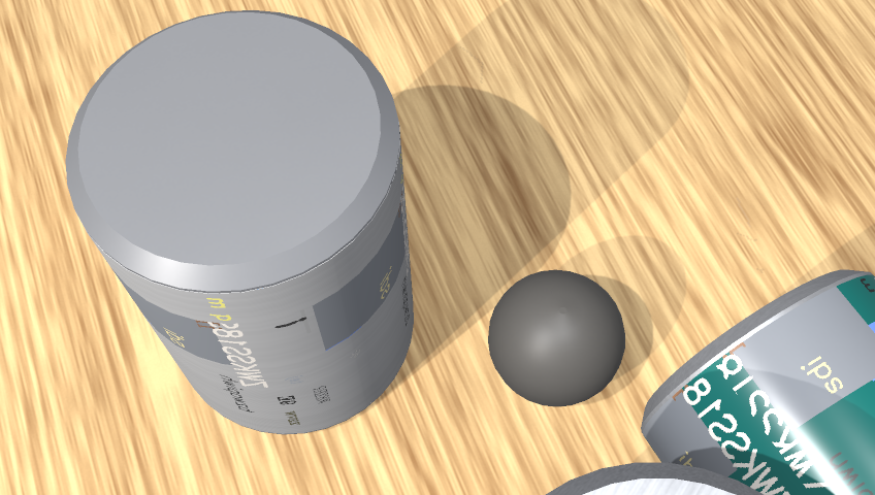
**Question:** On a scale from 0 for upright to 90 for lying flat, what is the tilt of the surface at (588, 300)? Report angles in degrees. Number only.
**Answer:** 65

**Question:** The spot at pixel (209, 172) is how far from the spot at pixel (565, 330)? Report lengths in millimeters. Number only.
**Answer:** 109

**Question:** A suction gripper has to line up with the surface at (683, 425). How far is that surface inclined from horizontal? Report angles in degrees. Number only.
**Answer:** 64

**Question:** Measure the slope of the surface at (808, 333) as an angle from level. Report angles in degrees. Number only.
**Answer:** 4

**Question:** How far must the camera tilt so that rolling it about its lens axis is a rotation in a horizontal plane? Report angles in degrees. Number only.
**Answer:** 27

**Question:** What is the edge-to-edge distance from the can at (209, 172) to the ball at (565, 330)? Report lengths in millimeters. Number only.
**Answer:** 23

